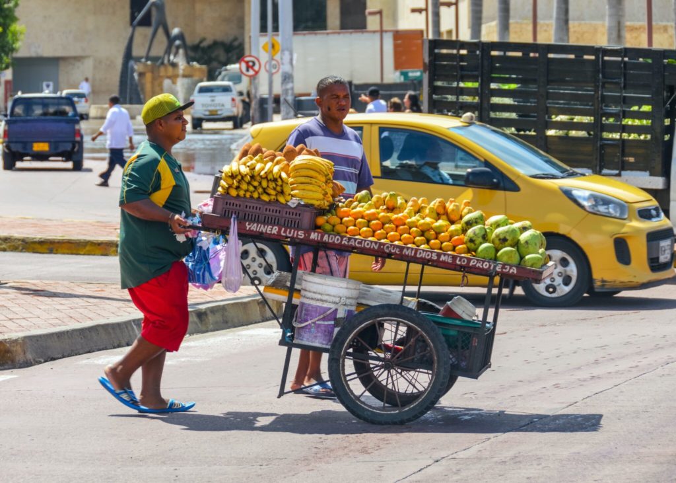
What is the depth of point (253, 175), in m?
12.054
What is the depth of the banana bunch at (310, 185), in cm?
1208.2
